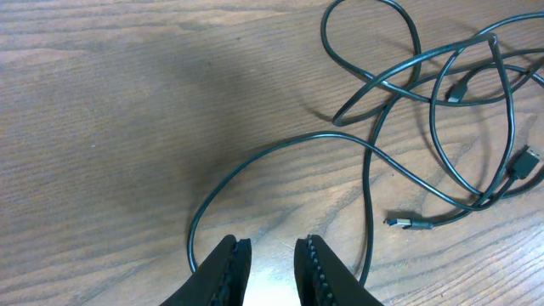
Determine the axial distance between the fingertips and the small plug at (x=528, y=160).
162mm.

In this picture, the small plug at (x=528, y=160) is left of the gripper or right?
Right.

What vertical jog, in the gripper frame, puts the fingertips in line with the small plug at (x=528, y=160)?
Down: 49mm.

